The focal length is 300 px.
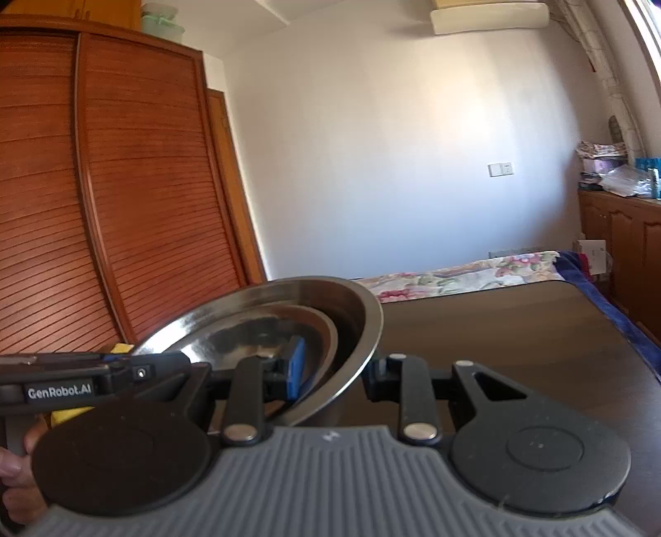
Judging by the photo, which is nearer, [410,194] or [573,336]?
[573,336]

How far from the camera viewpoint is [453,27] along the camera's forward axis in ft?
4.558

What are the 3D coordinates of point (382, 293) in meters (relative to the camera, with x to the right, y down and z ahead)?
(0.199, 0.086, 1.258)

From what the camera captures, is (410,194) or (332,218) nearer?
(410,194)

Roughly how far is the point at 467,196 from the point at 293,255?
1.370m

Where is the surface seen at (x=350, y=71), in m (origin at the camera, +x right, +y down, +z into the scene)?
(0.113, -1.414, 1.813)

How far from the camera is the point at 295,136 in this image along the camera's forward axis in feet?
6.872

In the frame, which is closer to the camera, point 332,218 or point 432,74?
point 432,74

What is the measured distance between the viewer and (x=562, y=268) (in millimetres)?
966

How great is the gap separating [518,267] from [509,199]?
0.866 meters

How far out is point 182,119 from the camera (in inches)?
43.81

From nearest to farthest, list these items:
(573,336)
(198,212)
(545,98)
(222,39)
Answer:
(573,336) → (198,212) → (545,98) → (222,39)

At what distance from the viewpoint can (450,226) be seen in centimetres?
193.4

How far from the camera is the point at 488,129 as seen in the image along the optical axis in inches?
64.65

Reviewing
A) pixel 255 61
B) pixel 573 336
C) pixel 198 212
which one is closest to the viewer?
pixel 573 336

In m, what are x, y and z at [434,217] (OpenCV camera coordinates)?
(0.667, -0.368, 1.951)

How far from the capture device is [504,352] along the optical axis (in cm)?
26.9

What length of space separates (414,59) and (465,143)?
2.239 feet

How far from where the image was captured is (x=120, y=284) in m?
0.821

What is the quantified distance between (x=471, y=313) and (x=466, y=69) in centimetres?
195.9

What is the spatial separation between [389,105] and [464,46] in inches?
28.12

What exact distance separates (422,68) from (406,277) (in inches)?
56.69

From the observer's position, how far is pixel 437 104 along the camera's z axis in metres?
1.707
